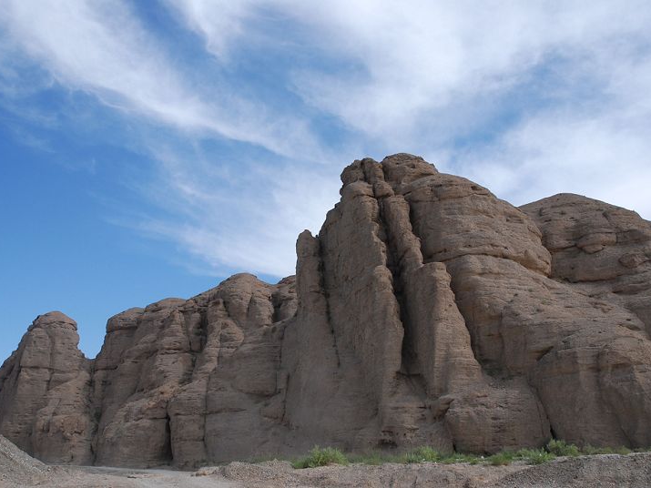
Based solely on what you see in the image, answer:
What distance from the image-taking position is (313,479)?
63.5 feet

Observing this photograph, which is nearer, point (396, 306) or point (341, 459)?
point (341, 459)

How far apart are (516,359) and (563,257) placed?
8901 millimetres

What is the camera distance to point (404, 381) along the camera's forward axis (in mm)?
26281

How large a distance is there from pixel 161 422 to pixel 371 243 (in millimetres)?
15264

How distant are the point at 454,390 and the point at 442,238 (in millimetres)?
6814

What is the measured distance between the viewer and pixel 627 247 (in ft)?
103

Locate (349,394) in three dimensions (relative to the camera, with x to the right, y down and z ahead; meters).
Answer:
(0.91, 5.80, 28.30)

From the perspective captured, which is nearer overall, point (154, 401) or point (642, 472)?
point (642, 472)

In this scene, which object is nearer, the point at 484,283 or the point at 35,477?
the point at 35,477

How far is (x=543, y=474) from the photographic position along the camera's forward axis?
54.7 ft

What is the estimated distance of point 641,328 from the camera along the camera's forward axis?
27.3 m

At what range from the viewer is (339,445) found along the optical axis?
2743 cm

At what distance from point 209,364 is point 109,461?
21.9 ft

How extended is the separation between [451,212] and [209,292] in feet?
64.4

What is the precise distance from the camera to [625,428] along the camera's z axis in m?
21.3

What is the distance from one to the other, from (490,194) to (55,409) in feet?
93.0

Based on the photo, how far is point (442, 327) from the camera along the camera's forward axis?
83.9 ft

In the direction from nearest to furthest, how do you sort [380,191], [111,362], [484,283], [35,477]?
[35,477], [484,283], [380,191], [111,362]

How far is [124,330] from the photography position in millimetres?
47428

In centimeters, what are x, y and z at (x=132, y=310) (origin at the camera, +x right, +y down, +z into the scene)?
(-1278, 437, 4893)

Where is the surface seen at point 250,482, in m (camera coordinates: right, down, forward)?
(-1.91, 6.12, 18.85)

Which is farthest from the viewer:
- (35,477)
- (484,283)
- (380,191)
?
(380,191)
